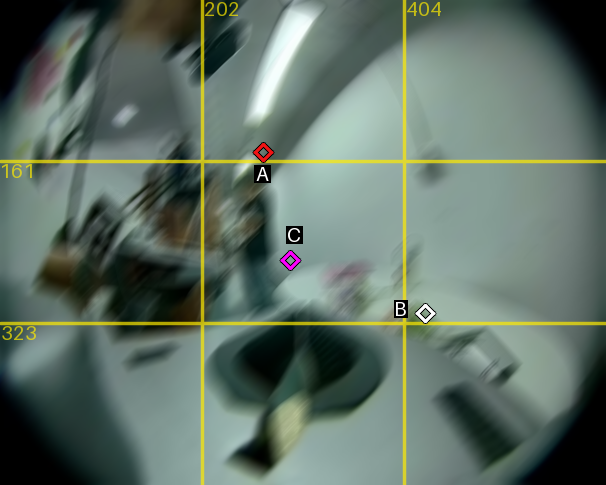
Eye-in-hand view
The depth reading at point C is 2.4m.
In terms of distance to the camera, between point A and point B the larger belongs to point A.
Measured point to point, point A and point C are 2.3m apart.
